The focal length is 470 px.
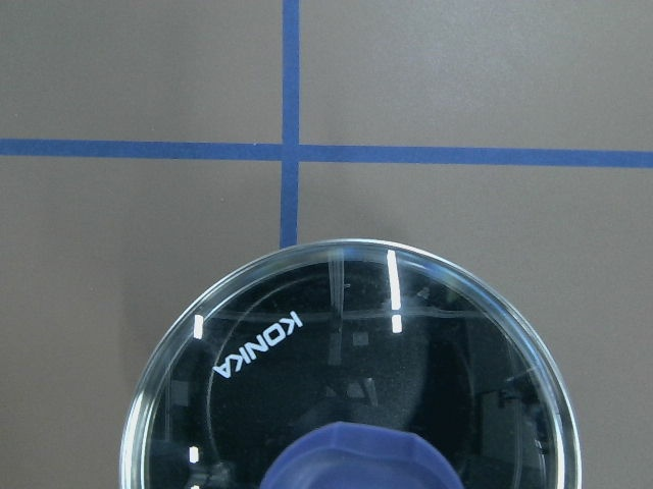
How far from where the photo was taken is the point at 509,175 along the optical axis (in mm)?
278

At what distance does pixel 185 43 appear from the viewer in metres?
0.280

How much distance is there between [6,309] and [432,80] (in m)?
0.281

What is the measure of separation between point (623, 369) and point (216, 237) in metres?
0.248

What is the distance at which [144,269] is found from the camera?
0.896 ft

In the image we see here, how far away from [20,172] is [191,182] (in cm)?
10.0

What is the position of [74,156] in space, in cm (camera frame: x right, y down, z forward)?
(-14.7, -5.3, 27.6)

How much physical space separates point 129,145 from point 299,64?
0.110 metres

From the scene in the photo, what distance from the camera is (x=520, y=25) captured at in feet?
0.925

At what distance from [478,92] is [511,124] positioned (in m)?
0.028

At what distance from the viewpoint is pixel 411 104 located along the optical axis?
10.99 inches

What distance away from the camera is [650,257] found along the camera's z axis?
27.7 centimetres

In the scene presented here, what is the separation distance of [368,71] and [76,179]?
18.3 centimetres

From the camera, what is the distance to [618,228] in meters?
0.277

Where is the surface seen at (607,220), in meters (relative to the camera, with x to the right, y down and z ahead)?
(0.165, -0.015, 0.277)

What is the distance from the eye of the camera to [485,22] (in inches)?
11.10

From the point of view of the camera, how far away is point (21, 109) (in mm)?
277

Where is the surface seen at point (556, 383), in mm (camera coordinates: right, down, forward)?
(105, 62, 215)
